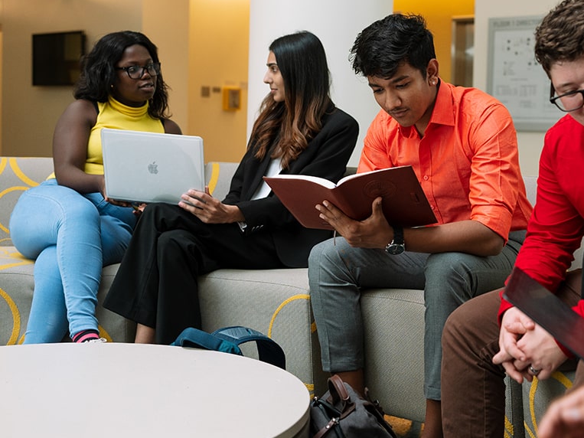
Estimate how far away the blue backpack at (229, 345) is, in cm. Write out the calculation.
Edge pixels: (180, 333), (285, 356)
Actual size ≈ 26.1 cm
Size in the image = √((285 - 180)² + (356 - 333)²) = 107 px
Focal length ≈ 870 px
Distance from the camera = focal length · actual size / size in the image = 870 · 26.1 / 107 = 212.2 cm
